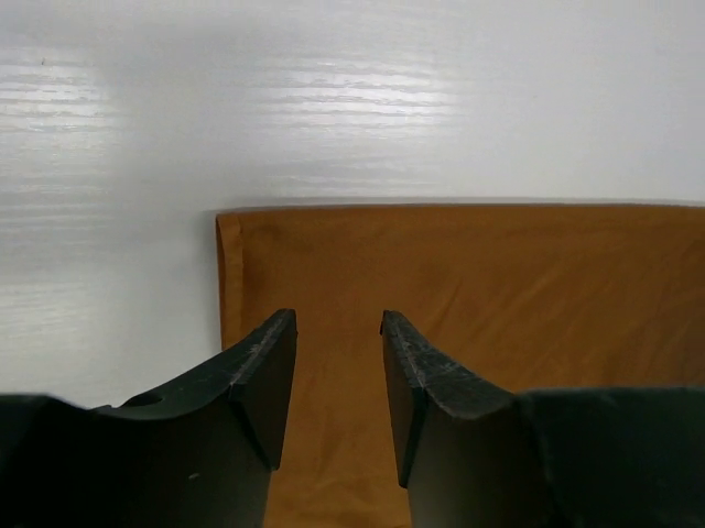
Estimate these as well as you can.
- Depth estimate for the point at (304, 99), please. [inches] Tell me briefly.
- Looks like 7.2 inches.
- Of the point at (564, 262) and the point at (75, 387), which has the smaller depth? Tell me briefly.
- The point at (75, 387).
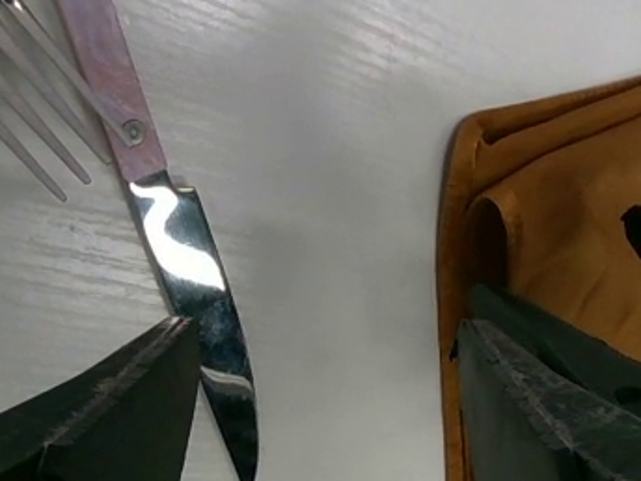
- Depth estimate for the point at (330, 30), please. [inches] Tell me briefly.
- Looks like 8.2 inches.
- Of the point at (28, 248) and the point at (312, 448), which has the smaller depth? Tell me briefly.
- The point at (28, 248).
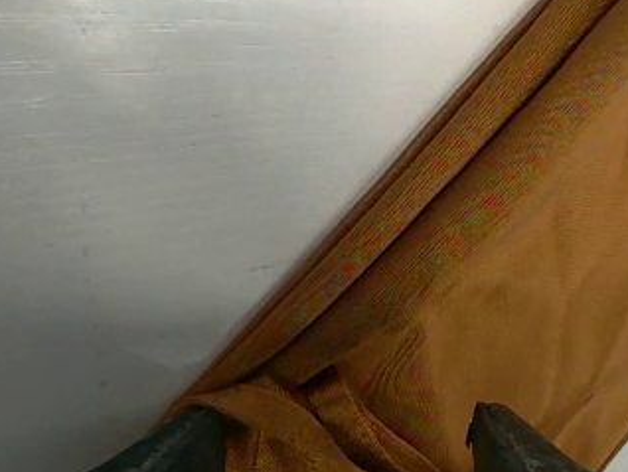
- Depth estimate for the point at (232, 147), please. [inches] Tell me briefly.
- Looks like 4.9 inches.
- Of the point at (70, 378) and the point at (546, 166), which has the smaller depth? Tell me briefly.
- The point at (70, 378).
